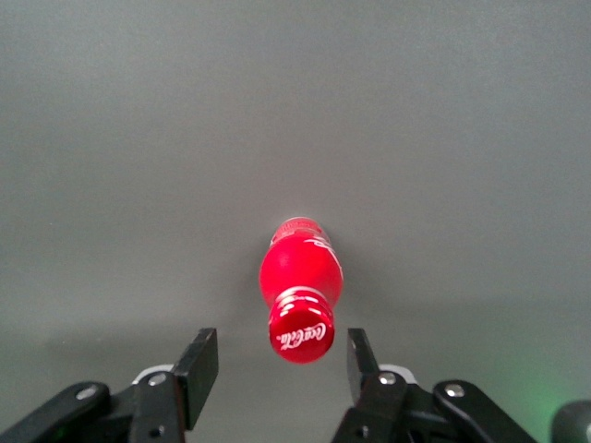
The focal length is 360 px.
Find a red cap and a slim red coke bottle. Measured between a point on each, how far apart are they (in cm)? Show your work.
Red cap: at (300, 317), depth ≈ 13.5 cm
Slim red coke bottle: at (300, 279), depth ≈ 17.5 cm
Offset across the image ≈ 0.8 cm
Depth offset = 17.5 - 13.5 = 4.0 cm
Distance = √(offset across the image² + depth offset²) = √(0.8² + 4.0²) = 4.1 cm
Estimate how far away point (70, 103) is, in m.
0.30
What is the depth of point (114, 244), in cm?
32.3
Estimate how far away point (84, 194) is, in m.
0.32
